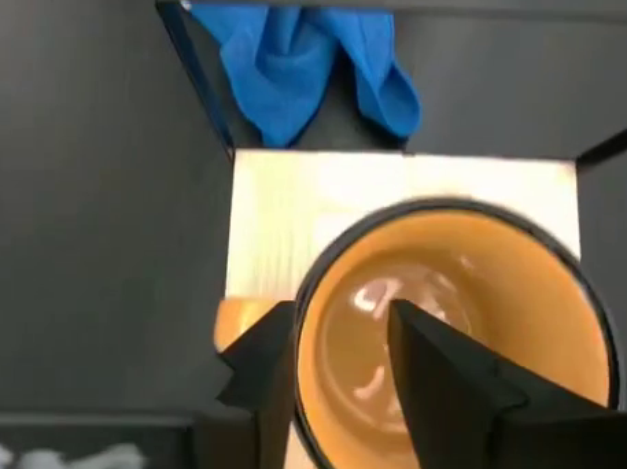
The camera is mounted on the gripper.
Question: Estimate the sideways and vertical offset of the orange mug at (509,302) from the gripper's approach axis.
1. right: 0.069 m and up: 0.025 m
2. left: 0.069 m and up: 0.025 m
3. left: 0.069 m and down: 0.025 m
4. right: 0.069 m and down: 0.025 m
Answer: 4.

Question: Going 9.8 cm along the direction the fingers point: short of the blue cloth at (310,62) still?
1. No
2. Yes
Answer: 2.

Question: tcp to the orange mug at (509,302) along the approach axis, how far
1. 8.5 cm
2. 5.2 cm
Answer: 2.

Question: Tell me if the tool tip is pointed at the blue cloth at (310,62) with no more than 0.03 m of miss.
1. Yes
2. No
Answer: 2.

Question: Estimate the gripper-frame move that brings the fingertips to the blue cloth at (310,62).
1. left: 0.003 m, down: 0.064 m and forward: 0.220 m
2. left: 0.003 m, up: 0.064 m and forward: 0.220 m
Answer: 2.

